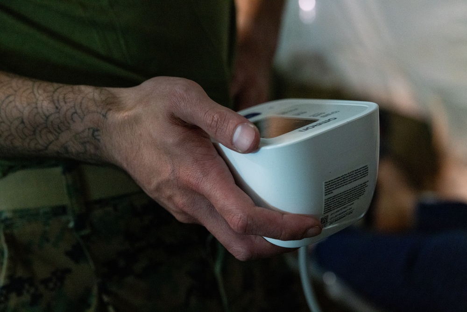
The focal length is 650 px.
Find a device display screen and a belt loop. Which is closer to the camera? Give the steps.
Device display screen: at (280, 125), depth: about 47.5 cm
Belt loop: at (74, 197), depth: about 54.8 cm
Depths: 47.5 < 54.8
Closer: device display screen
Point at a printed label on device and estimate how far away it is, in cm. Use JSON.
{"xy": [343, 194], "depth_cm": 45.4}
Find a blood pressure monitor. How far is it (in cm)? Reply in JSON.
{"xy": [311, 161], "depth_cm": 42.8}
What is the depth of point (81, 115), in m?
0.505
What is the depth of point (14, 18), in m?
0.520
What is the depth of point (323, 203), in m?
0.445
